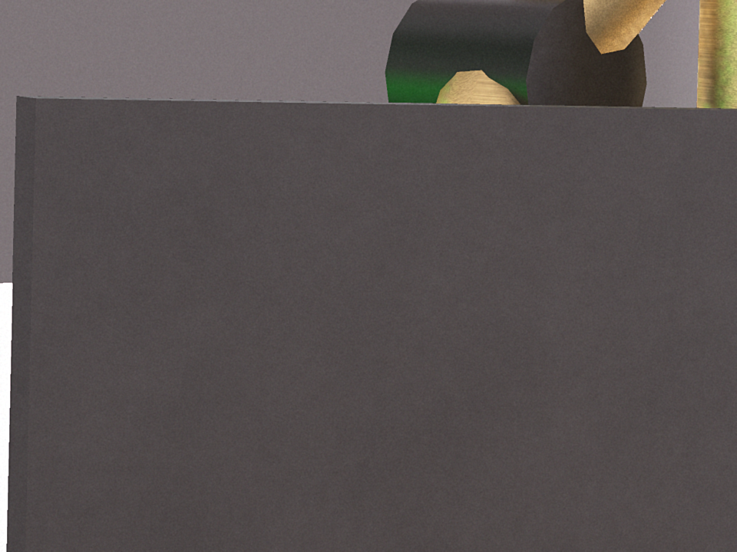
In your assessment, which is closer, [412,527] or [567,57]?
[412,527]

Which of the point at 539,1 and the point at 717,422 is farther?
the point at 539,1

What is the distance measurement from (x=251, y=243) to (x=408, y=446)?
4.63 inches

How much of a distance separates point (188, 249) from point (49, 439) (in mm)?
94

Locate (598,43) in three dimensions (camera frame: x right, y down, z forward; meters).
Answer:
(0.133, -0.134, 1.471)

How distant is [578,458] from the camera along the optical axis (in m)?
1.13

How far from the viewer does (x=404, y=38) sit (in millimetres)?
1508

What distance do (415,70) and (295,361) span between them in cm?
47.3

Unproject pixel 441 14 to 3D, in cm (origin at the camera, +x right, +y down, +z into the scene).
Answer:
(4.3, -15.4, 149.9)

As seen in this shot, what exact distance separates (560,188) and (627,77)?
397 millimetres

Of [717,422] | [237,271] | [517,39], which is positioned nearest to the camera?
[237,271]

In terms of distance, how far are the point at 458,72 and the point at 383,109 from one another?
41.5 cm

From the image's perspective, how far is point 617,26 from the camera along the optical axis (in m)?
1.47

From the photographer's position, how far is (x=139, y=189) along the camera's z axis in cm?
101.0

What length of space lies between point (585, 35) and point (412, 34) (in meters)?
0.11

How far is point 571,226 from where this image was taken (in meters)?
1.11

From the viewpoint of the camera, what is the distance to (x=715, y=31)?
146.5 centimetres

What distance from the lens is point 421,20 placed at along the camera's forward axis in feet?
4.95

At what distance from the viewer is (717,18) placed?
146.3 centimetres

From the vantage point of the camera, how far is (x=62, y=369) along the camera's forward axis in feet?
3.29

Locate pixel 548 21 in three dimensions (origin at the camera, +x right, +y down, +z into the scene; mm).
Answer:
(102, -144, 1441)

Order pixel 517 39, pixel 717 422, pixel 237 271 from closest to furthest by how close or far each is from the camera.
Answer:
pixel 237 271 < pixel 717 422 < pixel 517 39
